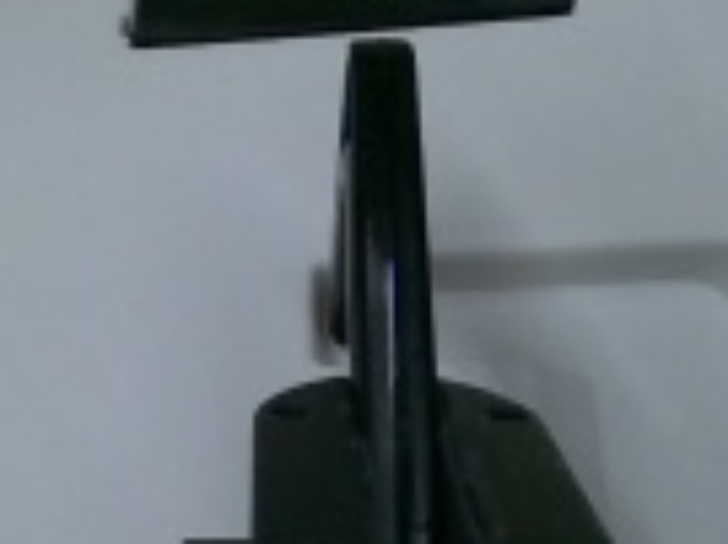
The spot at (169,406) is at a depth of 16.2 cm.
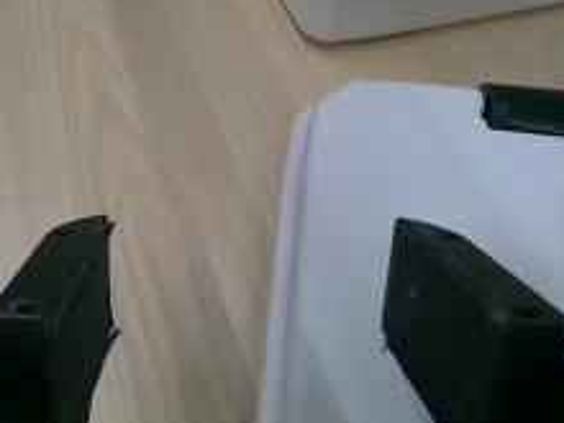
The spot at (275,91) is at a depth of 21.5 cm.
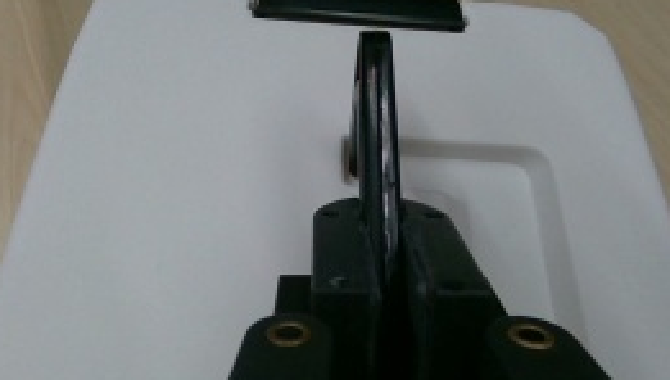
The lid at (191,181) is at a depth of 15.7 cm.
